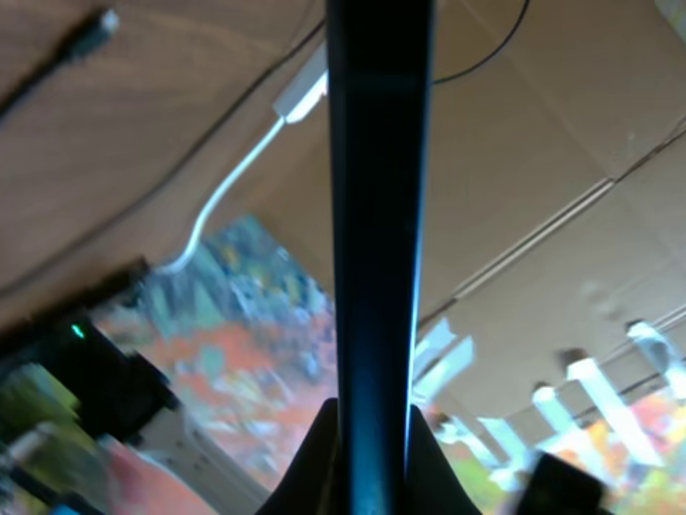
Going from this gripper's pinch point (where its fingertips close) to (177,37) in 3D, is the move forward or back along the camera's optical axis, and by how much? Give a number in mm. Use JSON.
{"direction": "forward", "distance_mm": 194}

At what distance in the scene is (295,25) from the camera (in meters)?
0.393

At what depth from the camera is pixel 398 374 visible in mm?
63

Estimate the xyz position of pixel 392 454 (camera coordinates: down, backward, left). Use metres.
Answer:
(0.030, -0.070, -0.008)

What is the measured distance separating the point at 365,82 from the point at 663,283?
102.1 centimetres

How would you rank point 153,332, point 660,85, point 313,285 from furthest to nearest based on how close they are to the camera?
point 153,332 → point 313,285 → point 660,85

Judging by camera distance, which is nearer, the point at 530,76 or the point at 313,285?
the point at 530,76

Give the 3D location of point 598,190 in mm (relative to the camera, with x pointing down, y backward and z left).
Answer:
(-125, -834, -479)

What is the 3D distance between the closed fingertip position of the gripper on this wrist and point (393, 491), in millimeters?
23

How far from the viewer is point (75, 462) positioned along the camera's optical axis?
57.13 inches

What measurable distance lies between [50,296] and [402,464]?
1.702 ft

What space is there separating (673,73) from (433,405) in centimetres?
83.3

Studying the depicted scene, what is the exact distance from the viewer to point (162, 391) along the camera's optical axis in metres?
0.502

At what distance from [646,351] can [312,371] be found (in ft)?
2.485

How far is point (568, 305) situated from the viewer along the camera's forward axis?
924 millimetres

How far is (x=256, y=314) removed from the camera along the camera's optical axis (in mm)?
1154

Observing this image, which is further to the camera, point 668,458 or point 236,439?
point 236,439

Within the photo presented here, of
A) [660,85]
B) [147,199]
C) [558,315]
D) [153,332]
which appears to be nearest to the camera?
[147,199]

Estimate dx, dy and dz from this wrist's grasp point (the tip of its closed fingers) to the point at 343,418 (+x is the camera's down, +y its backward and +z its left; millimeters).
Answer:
(-11, 28, 7)

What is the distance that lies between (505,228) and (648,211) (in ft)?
0.857

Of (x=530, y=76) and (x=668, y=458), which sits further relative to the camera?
(x=668, y=458)

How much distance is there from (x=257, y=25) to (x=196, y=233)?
17.01 inches

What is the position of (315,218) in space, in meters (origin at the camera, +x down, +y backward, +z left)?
(-0.085, -1.012, 0.058)

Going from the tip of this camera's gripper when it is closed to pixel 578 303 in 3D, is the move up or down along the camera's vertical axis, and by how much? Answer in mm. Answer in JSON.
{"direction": "down", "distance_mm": 62}

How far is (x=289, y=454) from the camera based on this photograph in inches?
50.59

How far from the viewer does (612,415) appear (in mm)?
980

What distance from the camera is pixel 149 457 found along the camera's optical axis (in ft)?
1.554
